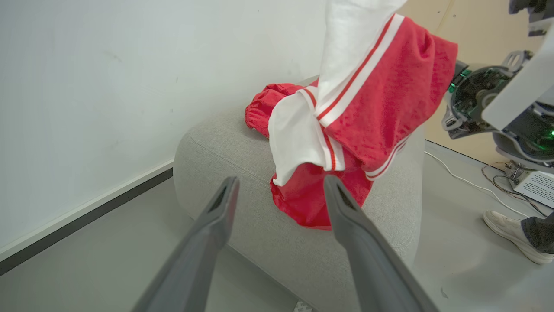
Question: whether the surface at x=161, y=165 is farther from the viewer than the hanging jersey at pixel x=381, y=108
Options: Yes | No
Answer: Yes

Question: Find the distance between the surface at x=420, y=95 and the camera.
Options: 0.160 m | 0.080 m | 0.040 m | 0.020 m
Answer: 0.160 m

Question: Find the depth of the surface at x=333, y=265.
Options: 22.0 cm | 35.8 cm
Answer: 35.8 cm

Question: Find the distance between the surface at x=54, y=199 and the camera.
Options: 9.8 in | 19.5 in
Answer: 19.5 in

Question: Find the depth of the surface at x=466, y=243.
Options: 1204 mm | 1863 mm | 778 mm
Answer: 778 mm

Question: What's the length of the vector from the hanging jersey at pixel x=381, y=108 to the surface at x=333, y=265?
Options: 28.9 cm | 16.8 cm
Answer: 28.9 cm

